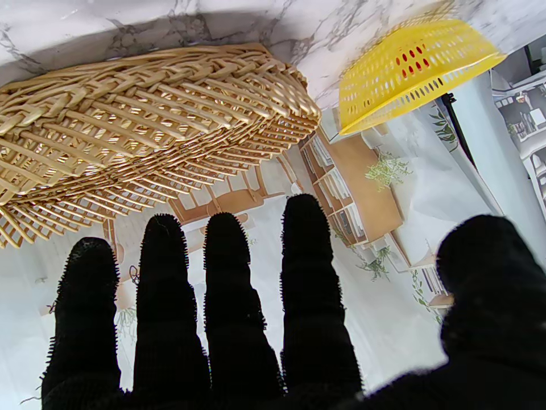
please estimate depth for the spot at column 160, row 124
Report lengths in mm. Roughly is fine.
170 millimeters

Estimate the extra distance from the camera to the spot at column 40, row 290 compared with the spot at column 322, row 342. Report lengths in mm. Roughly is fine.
437 millimeters

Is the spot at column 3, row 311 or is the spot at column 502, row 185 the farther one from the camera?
The spot at column 502, row 185

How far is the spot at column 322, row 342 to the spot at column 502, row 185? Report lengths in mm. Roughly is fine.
2055 millimeters

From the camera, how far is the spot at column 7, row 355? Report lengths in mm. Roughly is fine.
481 millimeters

